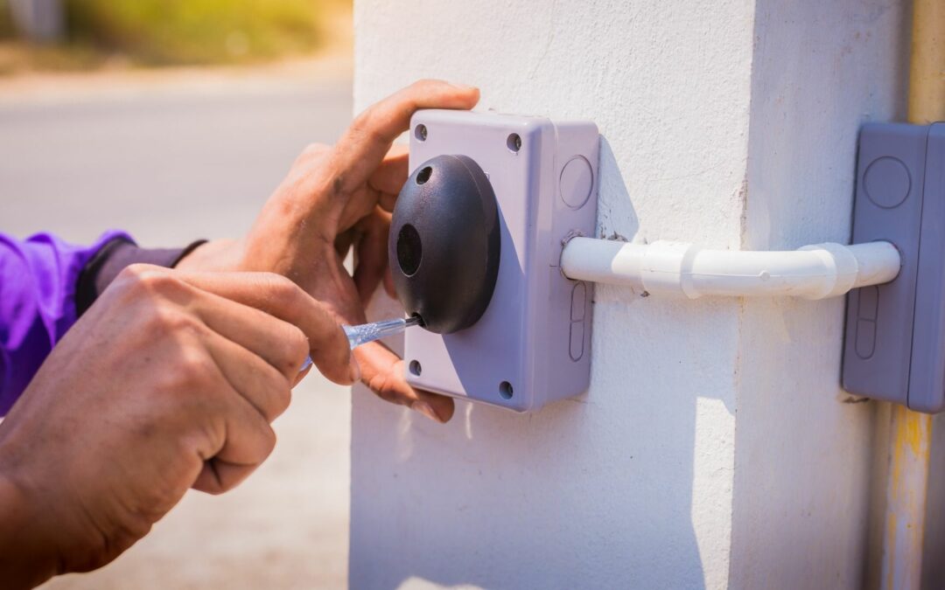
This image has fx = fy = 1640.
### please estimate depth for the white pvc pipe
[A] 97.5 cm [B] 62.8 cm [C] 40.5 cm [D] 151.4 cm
B

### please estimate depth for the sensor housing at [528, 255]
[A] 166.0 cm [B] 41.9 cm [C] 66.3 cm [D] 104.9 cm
C

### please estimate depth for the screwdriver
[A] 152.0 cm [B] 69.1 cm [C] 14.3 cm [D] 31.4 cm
B

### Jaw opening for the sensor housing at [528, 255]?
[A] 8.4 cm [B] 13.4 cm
A

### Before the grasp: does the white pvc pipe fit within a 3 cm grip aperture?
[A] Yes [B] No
A

